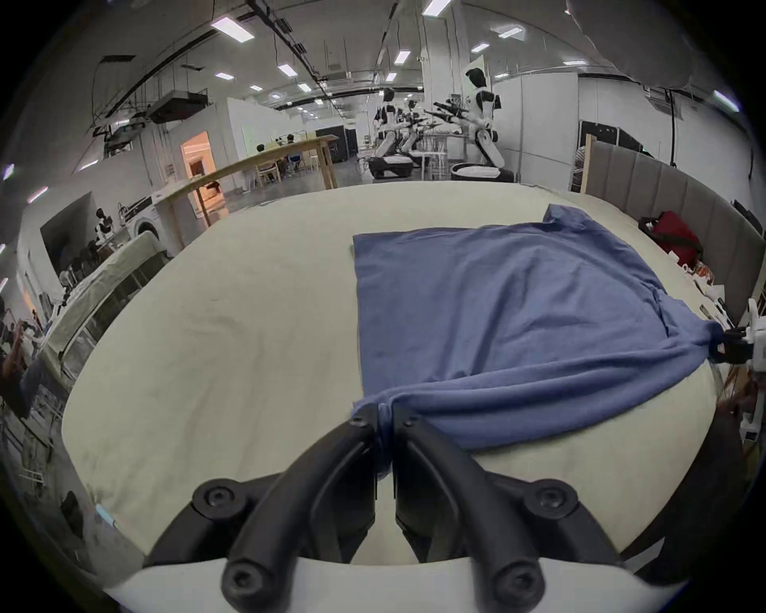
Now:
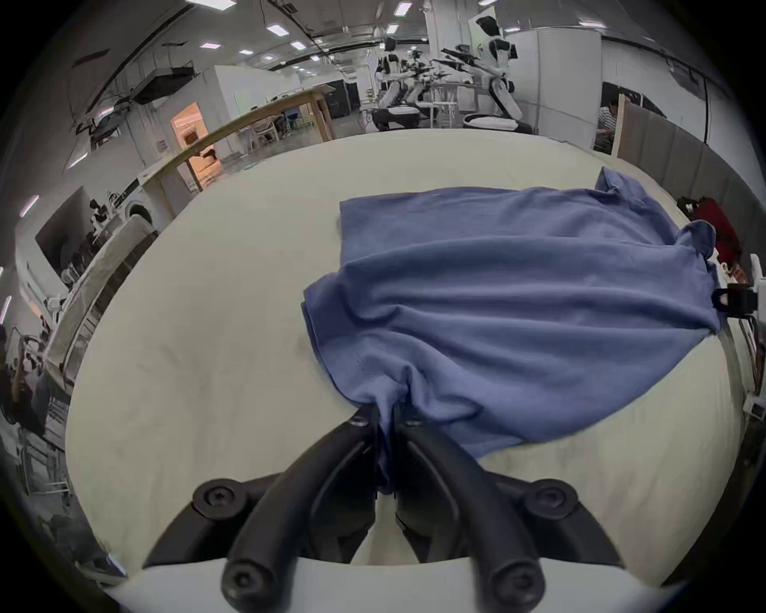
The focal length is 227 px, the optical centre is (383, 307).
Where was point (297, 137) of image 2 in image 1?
[296, 179]
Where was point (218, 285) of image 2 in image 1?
[265, 283]
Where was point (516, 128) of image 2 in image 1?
[498, 176]
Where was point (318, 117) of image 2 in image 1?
[322, 163]
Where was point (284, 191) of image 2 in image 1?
[306, 226]
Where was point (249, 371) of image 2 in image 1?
[300, 324]
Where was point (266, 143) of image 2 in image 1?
[268, 182]
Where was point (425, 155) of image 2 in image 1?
[414, 204]
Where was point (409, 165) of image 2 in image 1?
[402, 212]
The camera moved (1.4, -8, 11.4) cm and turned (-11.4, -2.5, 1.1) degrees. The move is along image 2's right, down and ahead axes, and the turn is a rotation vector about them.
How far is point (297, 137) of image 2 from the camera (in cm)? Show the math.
Same point in image 1: (296, 179)
Lens distortion: too large to triangulate
Depth ≈ 420.9 cm
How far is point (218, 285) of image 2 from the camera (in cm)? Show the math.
Same point in image 1: (265, 283)
Lens distortion: too large to triangulate
Depth ≈ 22.9 cm
